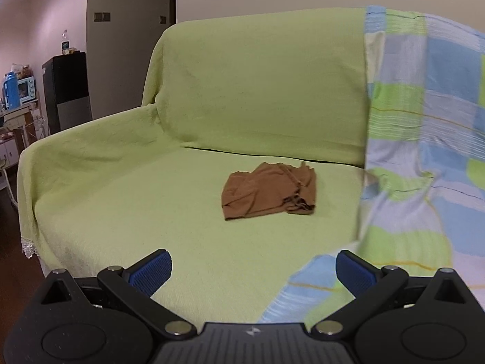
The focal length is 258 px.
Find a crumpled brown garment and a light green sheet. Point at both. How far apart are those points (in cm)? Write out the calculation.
Crumpled brown garment: at (270, 191), depth ≈ 49.7 cm
Light green sheet: at (134, 209), depth ≈ 50.6 cm
Difference in the image plane ≈ 28.8 cm
Depth difference = 50.6 - 49.7 = 0.9 cm
Straight-line distance = √(difference in the image plane² + depth difference²) = √(28.8² + 0.9²) = 28.8 cm
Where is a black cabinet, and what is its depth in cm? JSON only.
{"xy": [67, 92], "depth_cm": 145.8}
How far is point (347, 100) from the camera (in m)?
0.61
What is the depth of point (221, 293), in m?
0.31
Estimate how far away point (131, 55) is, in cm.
182.9
